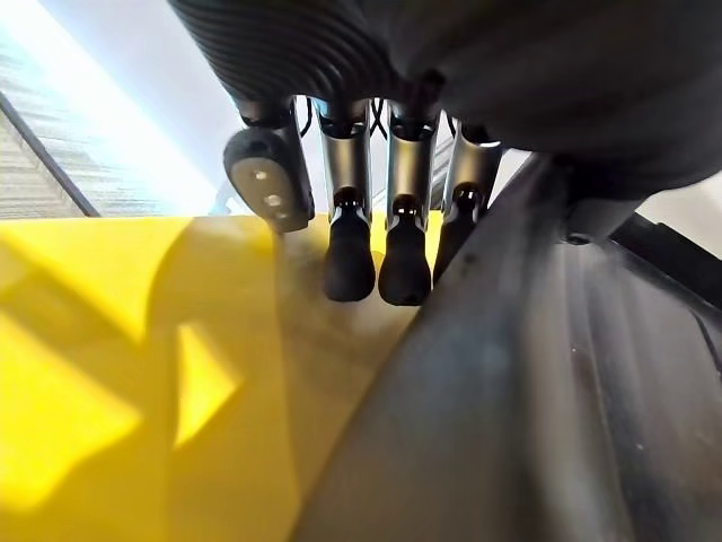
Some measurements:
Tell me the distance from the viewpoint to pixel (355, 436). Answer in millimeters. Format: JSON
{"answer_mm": 80}
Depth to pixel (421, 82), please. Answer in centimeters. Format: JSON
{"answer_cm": 6.4}
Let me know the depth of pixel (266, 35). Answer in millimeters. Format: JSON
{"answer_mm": 62}
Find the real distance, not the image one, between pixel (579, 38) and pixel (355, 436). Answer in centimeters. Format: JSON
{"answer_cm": 8.0}
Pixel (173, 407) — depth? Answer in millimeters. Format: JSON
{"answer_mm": 84}
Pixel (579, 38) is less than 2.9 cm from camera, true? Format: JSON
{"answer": false}
